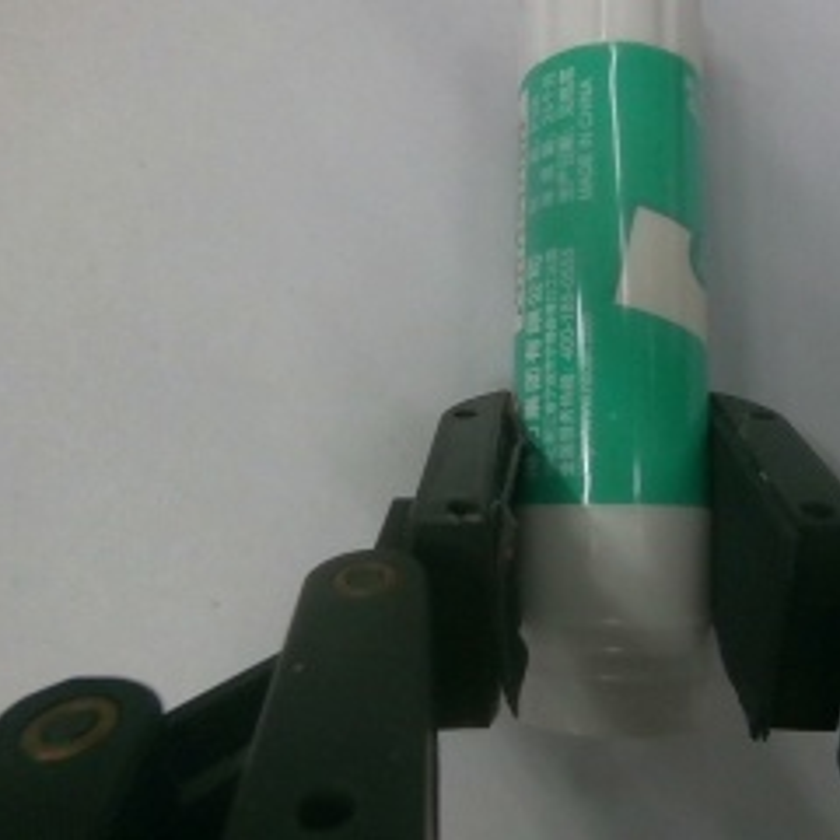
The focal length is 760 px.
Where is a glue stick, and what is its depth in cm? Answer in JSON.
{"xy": [610, 295], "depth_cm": 8.5}
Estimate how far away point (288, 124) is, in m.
0.12
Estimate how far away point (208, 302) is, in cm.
11.7
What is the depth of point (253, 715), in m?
0.07
